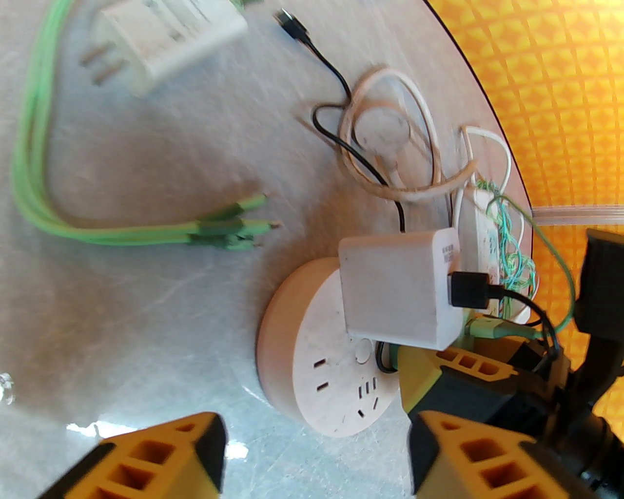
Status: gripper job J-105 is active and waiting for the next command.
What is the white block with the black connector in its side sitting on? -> The power outlet unit
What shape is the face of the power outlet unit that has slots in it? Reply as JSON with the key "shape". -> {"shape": "round"}
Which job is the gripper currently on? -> Job J-105
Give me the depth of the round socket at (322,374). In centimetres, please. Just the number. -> 14.4
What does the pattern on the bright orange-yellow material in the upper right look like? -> It has a repeating grid-like pattern of yellow and darker orange patches.
